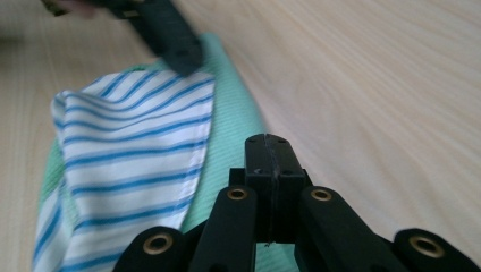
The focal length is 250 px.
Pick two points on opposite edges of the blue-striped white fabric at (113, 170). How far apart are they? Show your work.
Actual size ~ 6.7 cm
Edge pixels: (65, 165), (198, 181)
Size in the image = sqrt((198 - 65)**2 + (181 - 165)**2) = 134 px
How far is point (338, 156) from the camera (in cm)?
14.8
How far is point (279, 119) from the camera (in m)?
0.165
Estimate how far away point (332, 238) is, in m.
0.053
